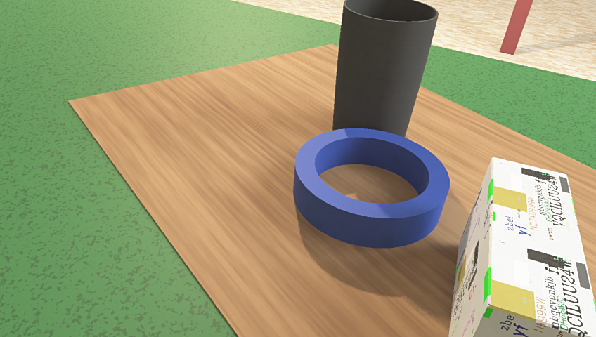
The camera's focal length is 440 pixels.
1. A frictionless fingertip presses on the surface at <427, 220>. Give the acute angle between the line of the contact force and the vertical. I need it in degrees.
90
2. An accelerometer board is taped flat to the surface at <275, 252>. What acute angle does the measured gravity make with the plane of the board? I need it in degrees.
90
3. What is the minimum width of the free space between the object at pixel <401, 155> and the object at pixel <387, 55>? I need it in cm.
0.6
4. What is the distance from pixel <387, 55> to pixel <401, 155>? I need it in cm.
7.2
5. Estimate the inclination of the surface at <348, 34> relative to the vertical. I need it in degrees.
1
